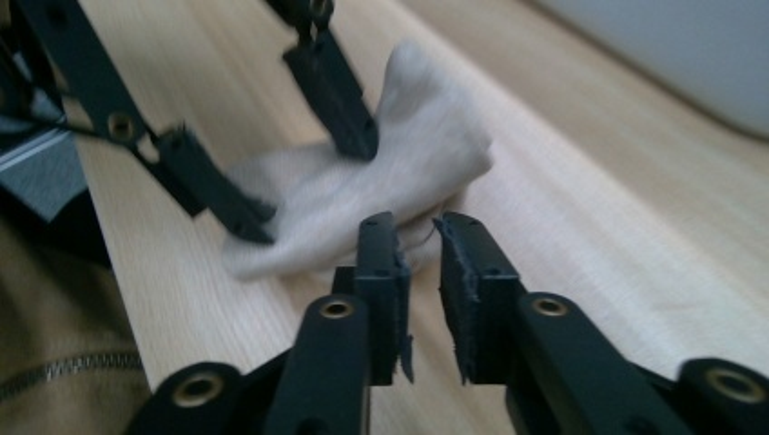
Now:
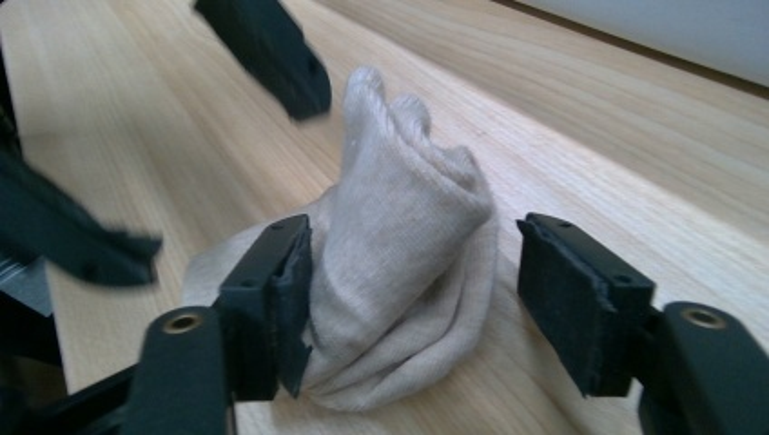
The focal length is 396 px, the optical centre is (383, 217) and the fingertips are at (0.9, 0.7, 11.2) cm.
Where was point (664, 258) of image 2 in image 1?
[580, 206]
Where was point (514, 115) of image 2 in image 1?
[493, 84]
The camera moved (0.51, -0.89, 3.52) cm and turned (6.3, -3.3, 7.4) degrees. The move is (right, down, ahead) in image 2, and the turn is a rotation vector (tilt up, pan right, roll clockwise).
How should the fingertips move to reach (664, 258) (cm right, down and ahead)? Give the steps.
Same point in image 1: (580, 206)
Lens distortion: small
Corrected for the turn = (580, 206) rotated by (-6.3, 3.3, -7.4) degrees = (609, 222)
Shift in x = 609 − 664 = -55 px
Pixels from centre = 609 − 383 = 226 px
Depth = (focal length × move right − pixels from centre × move ahead) / shift = (396 × 0.51 − 226 × 3.52) / (-55) = (201.96 − 795.52) / (-55) = -593.56 / (-55) = 10.8 cm
Right of the camera = (x − centre x) × depth / focal length = (664 − 383) × 10.8 / 396 = 7.7 cm
Down from the camera = (y − centre y) × depth / focal length = (258 − 217) × 10.8 / 396 = 1.1 cm
From the fingertips = (right, down, depth) − fingertips = (7.7, 1.1, 10.8) − (0.9, 0.7, 11.2) = (6.8, 0.4, -0.4) cm
Between the fingers? no
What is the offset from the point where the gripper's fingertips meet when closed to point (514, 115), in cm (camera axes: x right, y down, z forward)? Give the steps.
Same point in image 1: (493, 84)
Lens distortion: small
Corrected for the turn = (493, 84) rotated by (-6.3, 3.3, -7.4) degrees = (499, 115)
Shift in x = 499 − 514 = -15 px
Pixels from centre = 499 − 383 = 116 px
Depth = (focal length × move right − pixels from centre × move ahead) / shift = (396 × 0.51 − 116 × 3.52) / (-15) = (201.96 − 408.32) / (-15) = -206.36 / (-15) = 13.8 cm
Right of the camera = (x − centre x) × depth / focal length = (514 − 383) × 13.8 / 396 = 4.6 cm
Down from the camera = (y − centre y) × depth / focal length = (115 − 217) × 13.8 / 396 = -3.6 cm
From the fingertips = (right, down, depth) − fingertips = (4.6, -3.6, 13.8) − (0.9, 0.7, 11.2) = (3.7, -4.3, 2.6) cm
Between the fingers? no
